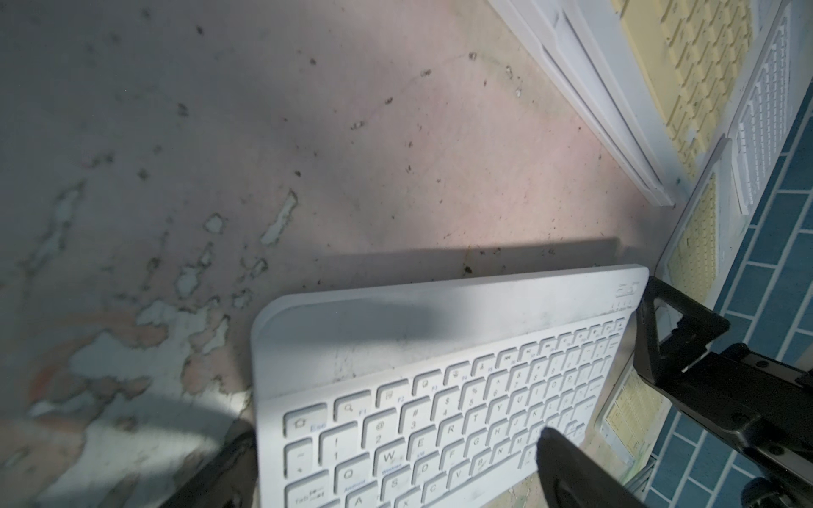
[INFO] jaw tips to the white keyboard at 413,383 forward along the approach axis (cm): 2.7
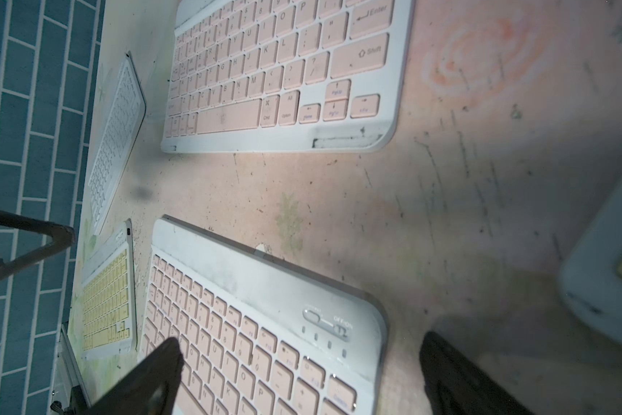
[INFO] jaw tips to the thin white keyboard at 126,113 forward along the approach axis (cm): 31.2
